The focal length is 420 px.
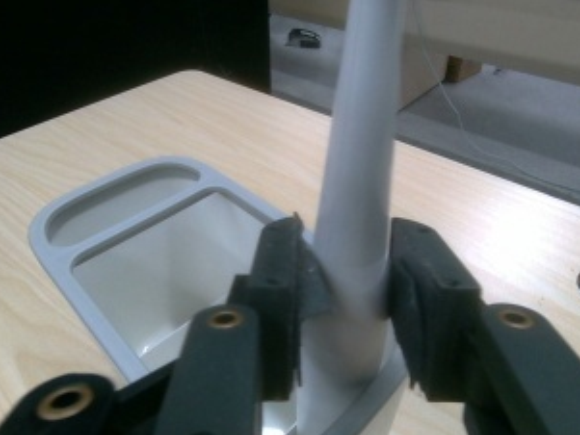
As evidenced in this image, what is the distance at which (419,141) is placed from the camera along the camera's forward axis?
1.604 m

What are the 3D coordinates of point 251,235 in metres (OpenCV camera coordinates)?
(-0.017, 0.008, 0.187)

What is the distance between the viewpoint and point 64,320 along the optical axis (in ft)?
0.871

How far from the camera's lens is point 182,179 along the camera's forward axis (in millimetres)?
199

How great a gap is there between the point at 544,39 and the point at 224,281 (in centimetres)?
140.3

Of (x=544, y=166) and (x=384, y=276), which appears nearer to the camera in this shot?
(x=384, y=276)

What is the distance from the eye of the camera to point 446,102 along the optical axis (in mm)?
1835

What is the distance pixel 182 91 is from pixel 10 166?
207mm

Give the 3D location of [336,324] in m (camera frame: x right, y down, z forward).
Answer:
(0.010, 0.022, 0.085)

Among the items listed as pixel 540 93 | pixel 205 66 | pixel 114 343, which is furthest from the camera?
pixel 540 93

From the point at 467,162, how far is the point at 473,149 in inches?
4.00

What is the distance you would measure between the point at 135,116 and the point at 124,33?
0.504 metres

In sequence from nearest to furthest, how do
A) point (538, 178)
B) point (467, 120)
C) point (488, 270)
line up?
point (488, 270), point (538, 178), point (467, 120)

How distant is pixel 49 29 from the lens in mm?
761

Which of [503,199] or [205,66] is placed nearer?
[503,199]

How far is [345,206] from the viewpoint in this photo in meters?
0.082

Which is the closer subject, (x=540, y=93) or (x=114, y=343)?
(x=114, y=343)

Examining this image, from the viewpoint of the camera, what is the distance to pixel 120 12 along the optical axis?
0.845m

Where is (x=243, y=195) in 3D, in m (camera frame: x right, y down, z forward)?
(-0.019, -0.009, 0.177)

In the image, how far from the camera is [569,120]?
170.9cm

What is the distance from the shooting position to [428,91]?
189.4 cm

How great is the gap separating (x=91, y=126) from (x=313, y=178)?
0.254 meters

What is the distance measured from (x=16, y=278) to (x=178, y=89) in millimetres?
310
